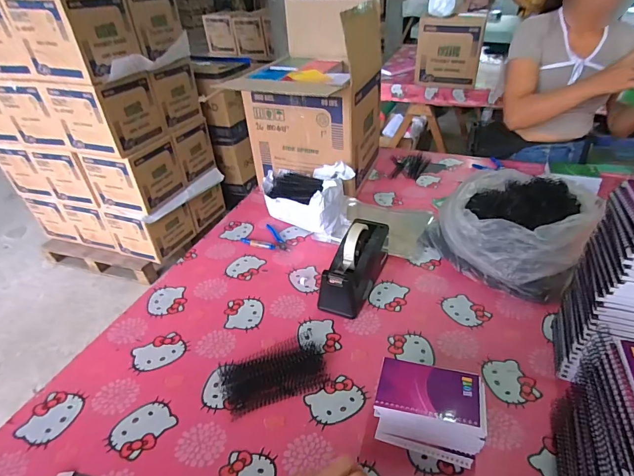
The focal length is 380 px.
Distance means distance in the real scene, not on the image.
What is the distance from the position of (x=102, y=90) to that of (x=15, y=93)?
525mm

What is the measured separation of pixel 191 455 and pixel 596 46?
4.824 ft

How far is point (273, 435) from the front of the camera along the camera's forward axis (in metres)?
0.53

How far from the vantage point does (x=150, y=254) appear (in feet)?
7.36

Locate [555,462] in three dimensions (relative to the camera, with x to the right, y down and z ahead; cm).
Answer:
(31.4, 29.7, 45.4)

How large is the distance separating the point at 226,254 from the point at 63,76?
1479 mm

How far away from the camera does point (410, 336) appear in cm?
65.4

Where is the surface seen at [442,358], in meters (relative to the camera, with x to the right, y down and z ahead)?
(0.210, 0.203, 0.607)

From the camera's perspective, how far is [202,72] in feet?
8.00

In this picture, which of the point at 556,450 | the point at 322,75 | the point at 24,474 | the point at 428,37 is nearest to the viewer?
the point at 556,450

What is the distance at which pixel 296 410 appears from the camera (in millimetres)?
553

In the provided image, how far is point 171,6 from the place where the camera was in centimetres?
213.7

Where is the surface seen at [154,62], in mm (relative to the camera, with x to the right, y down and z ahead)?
(-765, -829, 2004)

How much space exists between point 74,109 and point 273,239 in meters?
1.50

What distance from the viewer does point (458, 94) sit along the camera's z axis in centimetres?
210.3

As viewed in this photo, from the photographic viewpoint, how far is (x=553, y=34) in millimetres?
1142

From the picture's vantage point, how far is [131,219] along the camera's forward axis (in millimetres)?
2214

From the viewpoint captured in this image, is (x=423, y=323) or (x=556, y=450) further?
(x=423, y=323)

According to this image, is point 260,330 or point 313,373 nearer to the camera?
point 313,373

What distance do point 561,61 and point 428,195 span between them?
59.4 centimetres

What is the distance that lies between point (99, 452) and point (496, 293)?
701 millimetres

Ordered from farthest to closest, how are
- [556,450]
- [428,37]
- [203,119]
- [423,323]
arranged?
[203,119], [428,37], [423,323], [556,450]

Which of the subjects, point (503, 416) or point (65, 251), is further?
point (65, 251)
